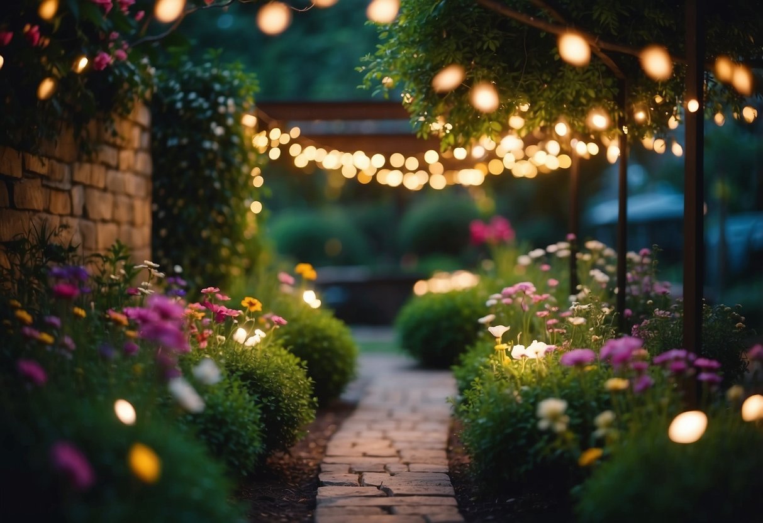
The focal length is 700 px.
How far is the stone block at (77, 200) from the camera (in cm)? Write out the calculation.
Edges: (77, 184), (79, 216)
Actual span ~ 20.0 cm
Apparent span = sqrt((79 - 77)**2 + (216 - 184)**2) = 32 px
Distance = focal length * actual span / apparent span = 700 * 20.0 / 32 = 437.5 cm
